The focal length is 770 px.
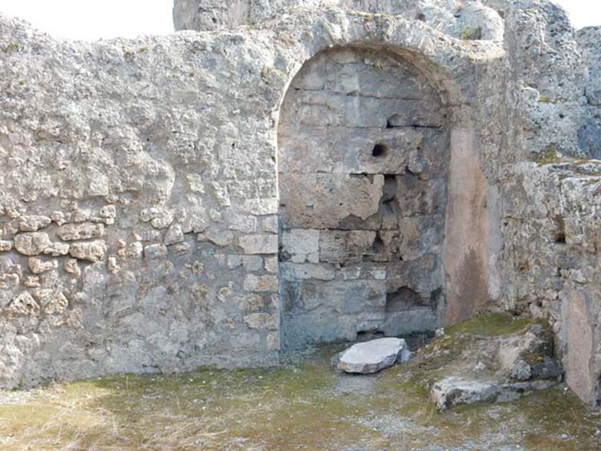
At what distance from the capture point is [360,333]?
6941mm

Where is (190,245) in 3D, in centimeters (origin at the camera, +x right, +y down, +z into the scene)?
(-85, 16, 594)

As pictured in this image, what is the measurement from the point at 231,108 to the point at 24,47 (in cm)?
155

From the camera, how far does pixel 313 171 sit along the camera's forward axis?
668cm

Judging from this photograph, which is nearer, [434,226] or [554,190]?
[554,190]

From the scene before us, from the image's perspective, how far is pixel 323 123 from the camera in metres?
6.65

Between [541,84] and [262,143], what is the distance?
7.10 ft

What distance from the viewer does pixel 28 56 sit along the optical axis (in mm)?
5516

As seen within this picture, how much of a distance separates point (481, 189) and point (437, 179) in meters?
0.62

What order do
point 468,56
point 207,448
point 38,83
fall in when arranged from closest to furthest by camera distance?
point 207,448
point 38,83
point 468,56

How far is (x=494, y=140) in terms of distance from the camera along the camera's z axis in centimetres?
627

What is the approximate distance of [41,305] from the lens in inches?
222

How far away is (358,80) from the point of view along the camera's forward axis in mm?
6672

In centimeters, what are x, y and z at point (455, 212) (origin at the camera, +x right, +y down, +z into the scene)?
(140, -11, 696)

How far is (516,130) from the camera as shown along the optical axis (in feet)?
19.4

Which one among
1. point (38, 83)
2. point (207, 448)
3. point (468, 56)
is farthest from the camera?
point (468, 56)

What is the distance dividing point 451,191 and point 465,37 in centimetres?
175

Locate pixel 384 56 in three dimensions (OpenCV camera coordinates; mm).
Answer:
(733, -1473, 6727)

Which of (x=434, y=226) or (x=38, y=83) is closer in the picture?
(x=38, y=83)

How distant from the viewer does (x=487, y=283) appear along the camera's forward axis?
252 inches

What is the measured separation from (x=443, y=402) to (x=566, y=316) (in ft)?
3.19

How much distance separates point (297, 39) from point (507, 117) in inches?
69.7

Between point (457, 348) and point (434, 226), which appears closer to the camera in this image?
point (457, 348)
